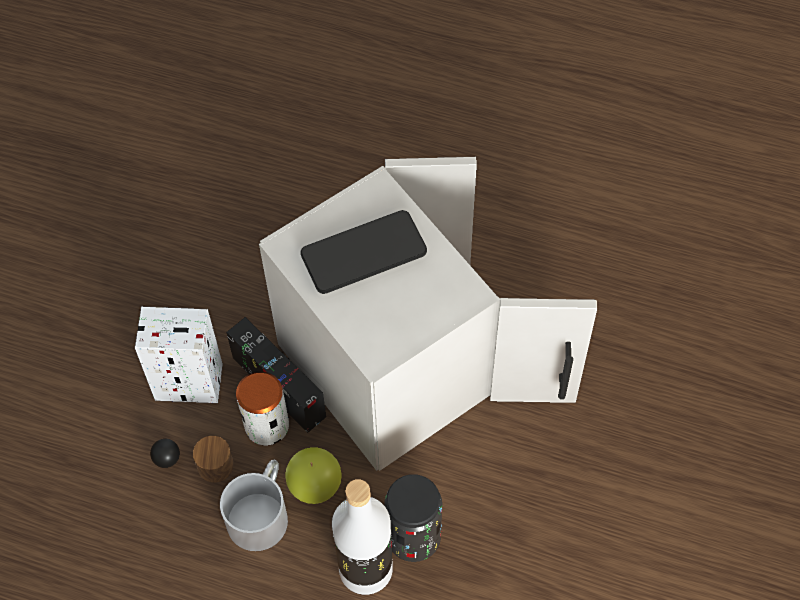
the cylinder at x=213, y=458 depth from viewpoint: 205 cm
camera range to the box at x=277, y=364: 208 cm
true distance the cylinder at x=213, y=458 to the spot at pixel x=638, y=261: 73 cm
